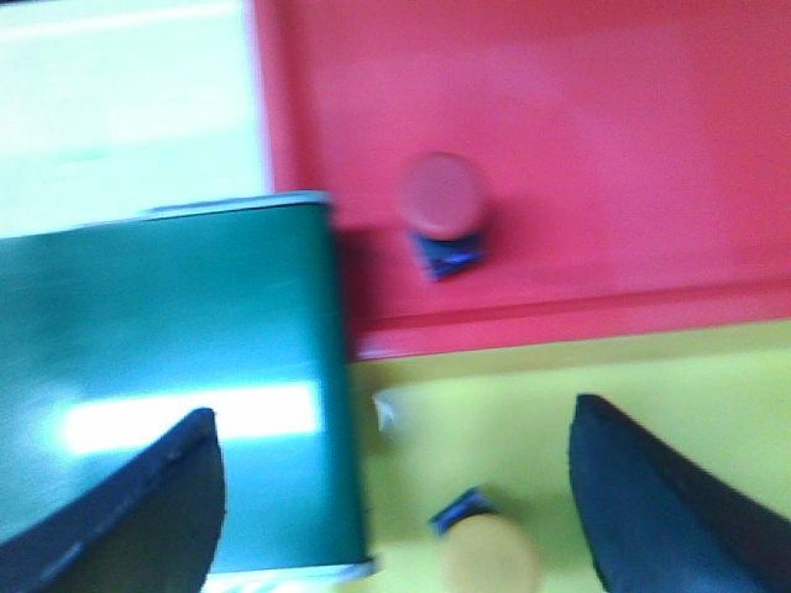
Seen from the wrist camera, the red tray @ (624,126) is offset from the fingertips by 124 millimetres to the right.
The camera is separated from the red tray by 338 millimetres.
To line the gripper up with the red tray in its own frame, it must move 33 millimetres up.
